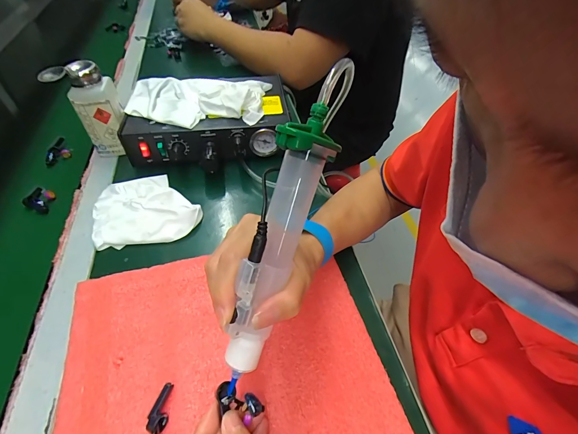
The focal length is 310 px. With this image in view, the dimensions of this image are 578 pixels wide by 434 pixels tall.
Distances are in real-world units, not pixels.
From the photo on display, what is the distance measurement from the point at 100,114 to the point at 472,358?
19.79 inches

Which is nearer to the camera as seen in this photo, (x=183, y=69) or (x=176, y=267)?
(x=176, y=267)

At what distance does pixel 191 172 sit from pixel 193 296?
205 millimetres

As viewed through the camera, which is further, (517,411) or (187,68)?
(187,68)

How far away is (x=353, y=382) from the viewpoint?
10.54 inches

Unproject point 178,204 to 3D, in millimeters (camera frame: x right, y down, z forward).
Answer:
(-134, -15, 381)

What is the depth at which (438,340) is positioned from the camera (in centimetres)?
28.3

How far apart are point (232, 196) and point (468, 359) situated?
1.036 ft

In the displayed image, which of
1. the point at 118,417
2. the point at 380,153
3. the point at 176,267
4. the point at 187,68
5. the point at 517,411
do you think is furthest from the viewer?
the point at 380,153

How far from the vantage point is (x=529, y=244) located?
0.249 feet

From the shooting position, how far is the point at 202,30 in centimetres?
66.8

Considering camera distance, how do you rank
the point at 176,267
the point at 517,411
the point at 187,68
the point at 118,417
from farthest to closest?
1. the point at 187,68
2. the point at 176,267
3. the point at 118,417
4. the point at 517,411

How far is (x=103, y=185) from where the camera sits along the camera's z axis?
433 millimetres

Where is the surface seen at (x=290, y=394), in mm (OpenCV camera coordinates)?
(1, 147, 262)

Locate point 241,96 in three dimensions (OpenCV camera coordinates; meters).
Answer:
(-0.066, -0.165, 0.433)

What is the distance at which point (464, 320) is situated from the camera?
0.26 metres

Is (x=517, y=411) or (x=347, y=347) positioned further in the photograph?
(x=347, y=347)

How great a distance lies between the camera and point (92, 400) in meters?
0.25

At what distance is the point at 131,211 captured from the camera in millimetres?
371

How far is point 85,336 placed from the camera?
11.31 inches

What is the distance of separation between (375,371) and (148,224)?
11.21 inches

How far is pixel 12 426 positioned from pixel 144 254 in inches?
6.95

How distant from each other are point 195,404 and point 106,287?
14.8cm
